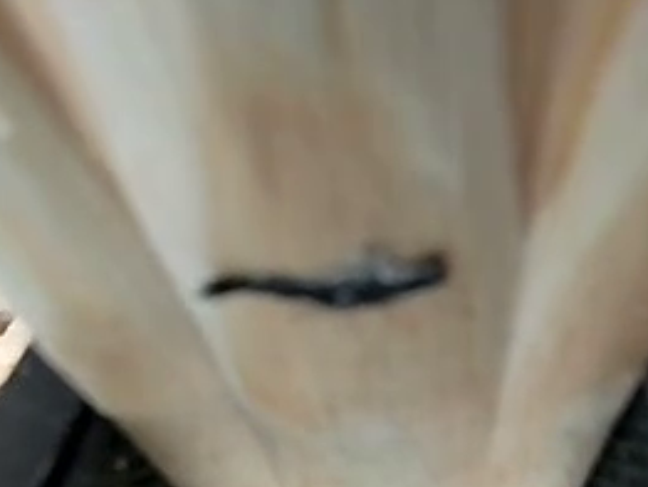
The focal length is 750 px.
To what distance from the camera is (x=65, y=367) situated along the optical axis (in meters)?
0.062

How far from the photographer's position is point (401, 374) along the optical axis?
5.6 cm

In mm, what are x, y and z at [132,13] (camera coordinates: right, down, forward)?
(-9, -11, 37)

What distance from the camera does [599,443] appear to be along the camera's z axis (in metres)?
0.070

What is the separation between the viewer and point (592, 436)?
6.8 cm

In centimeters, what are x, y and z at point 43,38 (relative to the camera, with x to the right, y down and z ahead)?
(-1.5, -1.1, 3.9)

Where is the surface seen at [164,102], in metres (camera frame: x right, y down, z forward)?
(-0.009, -0.008, 0.040)

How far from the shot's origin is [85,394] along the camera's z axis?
65 millimetres

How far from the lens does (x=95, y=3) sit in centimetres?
3.7

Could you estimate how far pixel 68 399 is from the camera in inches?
2.56

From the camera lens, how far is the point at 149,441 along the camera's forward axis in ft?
0.225

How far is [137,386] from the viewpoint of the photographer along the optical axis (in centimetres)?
6.2
